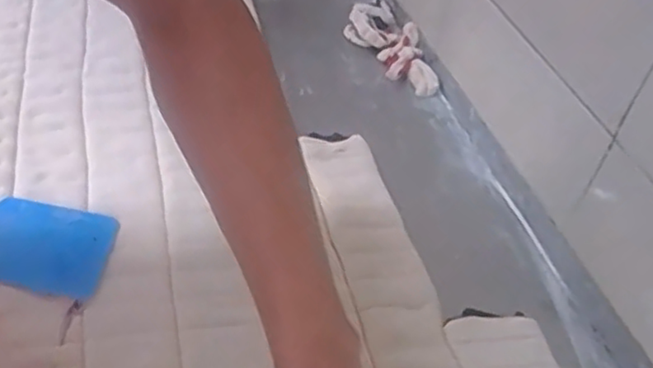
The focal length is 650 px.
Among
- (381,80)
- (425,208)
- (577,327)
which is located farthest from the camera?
(381,80)

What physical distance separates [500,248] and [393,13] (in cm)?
40.2

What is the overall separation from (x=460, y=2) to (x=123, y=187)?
1.370 feet

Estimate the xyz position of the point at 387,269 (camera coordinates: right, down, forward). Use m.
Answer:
(0.050, 0.071, 0.557)

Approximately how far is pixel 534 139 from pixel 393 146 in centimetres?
14.7

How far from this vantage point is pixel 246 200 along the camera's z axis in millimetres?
384

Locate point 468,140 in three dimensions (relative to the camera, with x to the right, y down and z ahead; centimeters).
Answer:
(14.9, -4.6, 72.6)

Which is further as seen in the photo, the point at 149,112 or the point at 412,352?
the point at 149,112

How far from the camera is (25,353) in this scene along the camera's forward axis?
0.449 m

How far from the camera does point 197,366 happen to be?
0.463 m

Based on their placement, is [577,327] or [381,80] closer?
[577,327]

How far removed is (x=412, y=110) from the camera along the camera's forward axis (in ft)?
2.498

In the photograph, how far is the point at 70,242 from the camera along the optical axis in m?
0.523

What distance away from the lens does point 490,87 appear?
689mm

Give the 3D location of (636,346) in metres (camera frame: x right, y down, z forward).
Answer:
(0.229, 0.122, 0.523)

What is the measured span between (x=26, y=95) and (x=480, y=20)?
0.481 meters

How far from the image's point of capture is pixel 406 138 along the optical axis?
2.364 feet

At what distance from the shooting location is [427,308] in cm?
53.4

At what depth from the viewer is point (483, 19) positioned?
693 millimetres

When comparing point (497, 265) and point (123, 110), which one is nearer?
point (497, 265)

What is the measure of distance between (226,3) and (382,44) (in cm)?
47.1

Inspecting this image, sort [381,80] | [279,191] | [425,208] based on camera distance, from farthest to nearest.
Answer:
[381,80]
[425,208]
[279,191]

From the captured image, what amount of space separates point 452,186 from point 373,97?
0.156 metres
